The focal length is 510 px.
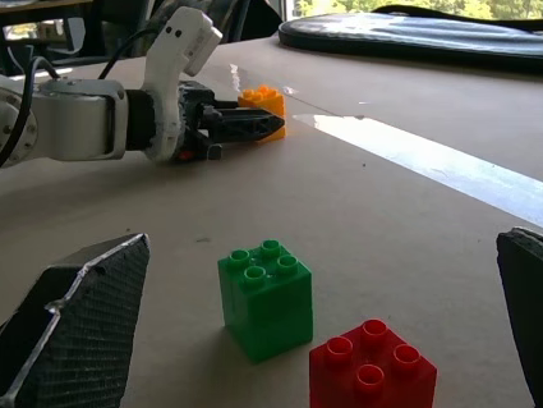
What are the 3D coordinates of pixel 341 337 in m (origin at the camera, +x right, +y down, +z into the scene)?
(0.024, 0.046, 0.177)

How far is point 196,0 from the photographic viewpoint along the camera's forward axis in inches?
43.09

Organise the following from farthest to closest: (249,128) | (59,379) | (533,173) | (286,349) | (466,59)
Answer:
1. (466,59)
2. (249,128)
3. (533,173)
4. (286,349)
5. (59,379)

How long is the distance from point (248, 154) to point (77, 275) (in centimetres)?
36.1

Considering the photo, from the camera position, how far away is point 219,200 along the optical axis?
0.360 metres

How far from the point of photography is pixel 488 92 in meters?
0.528

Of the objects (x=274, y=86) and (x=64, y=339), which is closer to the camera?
(x=64, y=339)

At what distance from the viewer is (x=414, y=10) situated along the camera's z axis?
2.545 ft

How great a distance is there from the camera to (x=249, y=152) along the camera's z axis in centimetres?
43.5

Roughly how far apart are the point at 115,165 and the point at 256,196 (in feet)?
0.449

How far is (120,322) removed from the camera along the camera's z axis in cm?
8.7

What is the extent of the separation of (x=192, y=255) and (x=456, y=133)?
26.5 cm

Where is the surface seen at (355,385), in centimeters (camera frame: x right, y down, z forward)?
(2.7, 5.7, 16.0)

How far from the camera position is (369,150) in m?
0.420

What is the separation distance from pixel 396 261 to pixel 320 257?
0.141ft

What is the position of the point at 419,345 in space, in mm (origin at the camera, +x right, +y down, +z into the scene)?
(66, 64, 226)

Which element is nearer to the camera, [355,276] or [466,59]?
[355,276]

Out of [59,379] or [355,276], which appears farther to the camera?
[355,276]

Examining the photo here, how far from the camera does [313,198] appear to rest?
1.161 feet

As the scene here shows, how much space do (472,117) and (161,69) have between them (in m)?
0.286

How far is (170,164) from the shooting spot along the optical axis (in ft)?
1.382

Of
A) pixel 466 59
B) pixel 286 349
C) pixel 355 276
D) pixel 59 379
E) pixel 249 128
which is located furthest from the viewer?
pixel 466 59

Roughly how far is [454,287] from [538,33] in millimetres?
495
